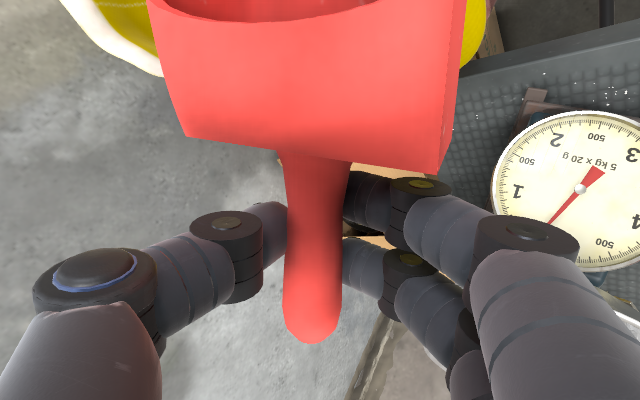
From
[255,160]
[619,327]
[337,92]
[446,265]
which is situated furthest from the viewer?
[255,160]

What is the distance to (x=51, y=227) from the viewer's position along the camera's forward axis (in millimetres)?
472

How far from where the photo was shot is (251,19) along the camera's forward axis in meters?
0.14

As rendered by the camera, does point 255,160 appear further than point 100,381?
Yes

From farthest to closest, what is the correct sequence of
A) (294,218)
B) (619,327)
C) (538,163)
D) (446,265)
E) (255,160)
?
(255,160)
(538,163)
(294,218)
(446,265)
(619,327)

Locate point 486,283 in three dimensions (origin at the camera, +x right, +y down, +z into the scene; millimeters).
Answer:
(37, 18, 80)

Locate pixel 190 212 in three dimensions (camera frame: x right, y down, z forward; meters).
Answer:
(-0.223, 0.022, 0.625)

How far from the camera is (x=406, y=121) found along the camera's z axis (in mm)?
85

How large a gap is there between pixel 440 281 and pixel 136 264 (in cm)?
9.5

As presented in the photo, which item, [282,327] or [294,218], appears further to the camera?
[282,327]

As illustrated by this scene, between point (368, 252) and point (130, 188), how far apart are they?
1.668 ft

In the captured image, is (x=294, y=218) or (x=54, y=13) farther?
(x=54, y=13)

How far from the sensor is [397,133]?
88 millimetres

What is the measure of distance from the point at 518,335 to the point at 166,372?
65.0cm

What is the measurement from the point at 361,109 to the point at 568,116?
0.38 m

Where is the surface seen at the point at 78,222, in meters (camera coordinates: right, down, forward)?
(-0.331, 0.031, 0.496)

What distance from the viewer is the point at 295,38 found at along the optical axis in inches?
3.12

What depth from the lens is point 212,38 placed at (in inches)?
3.46

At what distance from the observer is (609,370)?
4.9 cm

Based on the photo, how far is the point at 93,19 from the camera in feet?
1.16

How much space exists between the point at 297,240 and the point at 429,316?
5.2cm

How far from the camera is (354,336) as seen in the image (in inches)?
39.40

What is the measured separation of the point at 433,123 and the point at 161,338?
0.298ft
